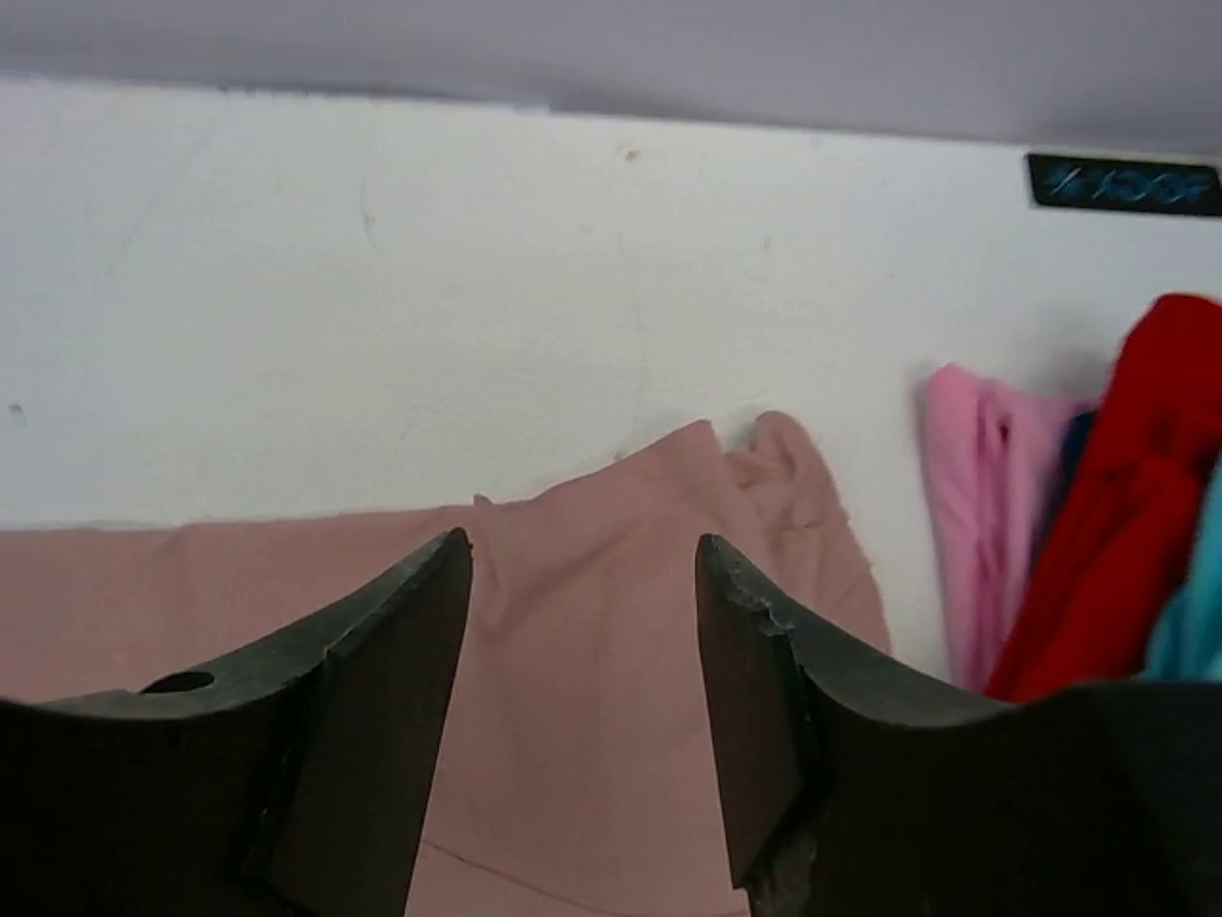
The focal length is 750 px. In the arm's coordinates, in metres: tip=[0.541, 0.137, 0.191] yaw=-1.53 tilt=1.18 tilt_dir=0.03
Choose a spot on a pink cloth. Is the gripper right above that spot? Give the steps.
Pink cloth: pixel (995, 438)
Spot straight below the gripper: (578, 624)
Error right in the picture ≈ 0.175 m
Error up in the picture ≈ 0.079 m
Picture right, in the arm's axes = (cos(yaw), sin(yaw)) = (cos(-1.53), sin(-1.53)) = (0.041, -0.999)
Picture up, in the arm's axes = (-sin(yaw), cos(yaw)) = (0.999, 0.041)
Move = error right × picture right + error up × picture up = 0.175 × (0.041, -0.999) + 0.079 × (0.999, 0.041) = (0.086, -0.172) m
Target = tip + move = (0.541, 0.137) + (0.086, -0.172) = (0.627, -0.035) m
Distance to move = √(0.086² + (-0.172)²) = 0.192 m
Lined up (within 0.02 m)? 0.192 ≥ 0.02, so no
